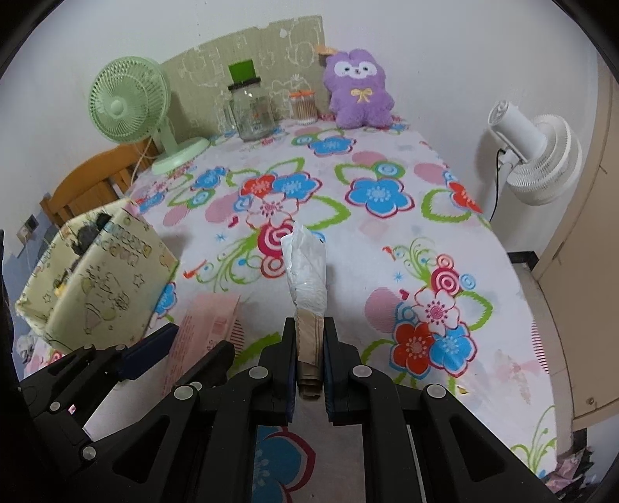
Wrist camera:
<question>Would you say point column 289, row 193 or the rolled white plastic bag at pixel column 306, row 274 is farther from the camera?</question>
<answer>point column 289, row 193</answer>
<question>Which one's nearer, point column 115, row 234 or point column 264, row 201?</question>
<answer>point column 115, row 234</answer>
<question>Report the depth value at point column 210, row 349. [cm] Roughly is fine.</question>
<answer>approx. 13 cm</answer>
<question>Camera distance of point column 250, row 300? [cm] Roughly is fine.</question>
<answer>approx. 20 cm</answer>
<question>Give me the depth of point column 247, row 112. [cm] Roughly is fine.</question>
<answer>approx. 44 cm</answer>
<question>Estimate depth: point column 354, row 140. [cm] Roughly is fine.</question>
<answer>approx. 40 cm</answer>
